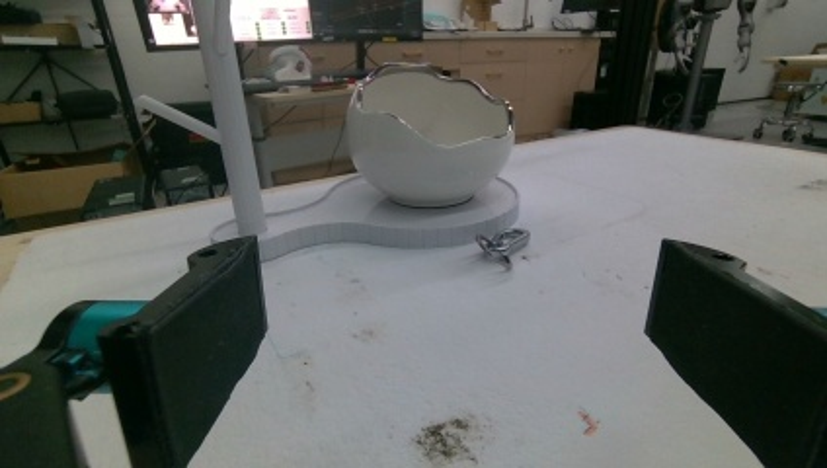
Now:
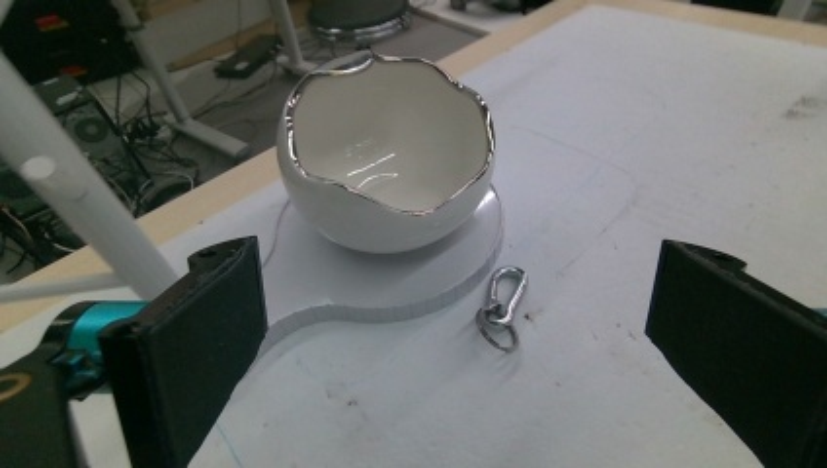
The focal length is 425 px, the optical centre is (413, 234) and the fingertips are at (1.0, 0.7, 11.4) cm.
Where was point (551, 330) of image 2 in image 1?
[544, 266]
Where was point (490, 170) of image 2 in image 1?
[506, 141]
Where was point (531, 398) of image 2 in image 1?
[514, 296]
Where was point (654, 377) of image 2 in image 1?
[633, 298]
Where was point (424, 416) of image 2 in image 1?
[414, 293]
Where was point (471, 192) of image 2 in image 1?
[486, 146]
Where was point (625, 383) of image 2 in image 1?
[604, 298]
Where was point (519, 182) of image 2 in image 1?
[540, 196]
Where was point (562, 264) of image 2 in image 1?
[565, 237]
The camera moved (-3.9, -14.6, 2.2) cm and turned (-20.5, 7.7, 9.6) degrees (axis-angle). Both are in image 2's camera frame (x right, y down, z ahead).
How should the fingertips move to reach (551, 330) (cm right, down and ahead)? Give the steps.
Match in image 1: (544, 266)
Lens distortion: small
With the camera's turn undone = (544, 266) rotated by (20.5, -7.7, -9.6) degrees = (478, 94)
Shift in y = 94 − 330 = -236 px
Pixels from centre = 94 − 234 = -140 px
Depth = (focal length × move down − pixels from centre × move ahead) ÷ shift = (425 × (-14.6) − (-140) × 2.2) ÷ (-236) = (-6205 − (-308)) ÷ (-236) = -5897 ÷ (-236) = 25.0 cm
Right of the camera = (x − centre x) × depth ÷ focal length = (551 − 413) × 25.0 ÷ 425 = 8.1 cm
Down from the camera = (y − centre y) × depth ÷ focal length = (330 − 234) × 25.0 ÷ 425 = 5.6 cm
From the fingertips = (right, down, depth) − fingertips = (8.1, 5.6, 25.0) − (1.0, 0.7, 11.4) = (7.1, 4.9, 13.6) cm
Is that point where the fingertips would close? no
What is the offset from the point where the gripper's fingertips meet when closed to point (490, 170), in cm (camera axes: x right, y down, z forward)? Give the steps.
Match in image 1: (506, 141)
Lens distortion: small
With the camera's turn undone = (506, 141) rotated by (20.5, -7.7, -9.6) degrees = (424, -48)
Shift in y = -48 − 170 = -218 px
Pixels from centre = -48 − 234 = -282 px
Depth = (focal length × move down − pixels from centre × move ahead) ÷ shift = (425 × (-14.6) − (-282) × 2.2) ÷ (-218) = (-6205 − (-620.4)) ÷ (-218) = -5584.6 ÷ (-218) = 25.6 cm
Right of the camera = (x − centre x) × depth ÷ focal length = (490 − 413) × 25.6 ÷ 425 = 4.6 cm
Down from the camera = (y − centre y) × depth ÷ focal length = (170 − 234) × 25.6 ÷ 425 = -3.9 cm
From the fingertips = (right, down, depth) − fingertips = (4.6, -3.9, 25.6) − (1.0, 0.7, 11.4) = (3.6, -4.6, 14.2) cm
Is that point where the fingertips would close? no
